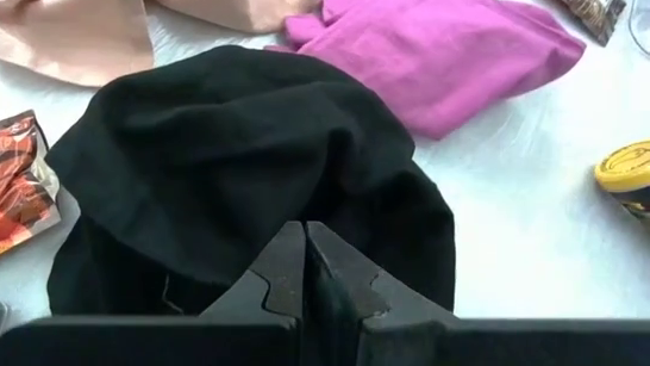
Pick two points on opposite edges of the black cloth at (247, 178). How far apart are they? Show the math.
Real span ~ 15.9 cm
Edge pixels: (62, 182), (426, 176)
Span in pixels = sqrt((426 - 62)**2 + (182 - 176)**2) = 364 px
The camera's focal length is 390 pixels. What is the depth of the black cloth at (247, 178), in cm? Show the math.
Distance = focal length * real span / span in pixels = 390 * 15.9 / 364 = 17.0 cm
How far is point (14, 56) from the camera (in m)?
0.216
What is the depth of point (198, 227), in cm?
15.4
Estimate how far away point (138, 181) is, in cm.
15.6
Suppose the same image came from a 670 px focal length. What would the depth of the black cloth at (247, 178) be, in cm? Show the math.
Distance = focal length * real span / span in pixels = 670 * 15.9 / 364 = 29.3 cm
